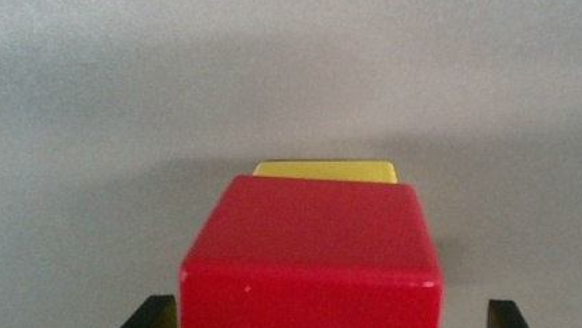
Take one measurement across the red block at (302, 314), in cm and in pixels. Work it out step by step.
Actual size ≈ 5.5 cm
Endpoints: (181, 314), (438, 314)
Size in pixels = 438 − 181 = 257 px
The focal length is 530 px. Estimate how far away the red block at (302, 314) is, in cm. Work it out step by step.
Distance from the camera = focal length × actual size ÷ size in pixels = 530 × 5.5 ÷ 257 = 11.3 cm
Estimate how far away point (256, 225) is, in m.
0.126
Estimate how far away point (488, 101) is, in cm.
19.8
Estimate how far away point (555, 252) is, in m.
0.215
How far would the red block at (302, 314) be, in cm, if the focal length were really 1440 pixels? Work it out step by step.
Distance from the camera = focal length × actual size ÷ size in pixels = 1440 × 5.5 ÷ 257 = 30.8 cm
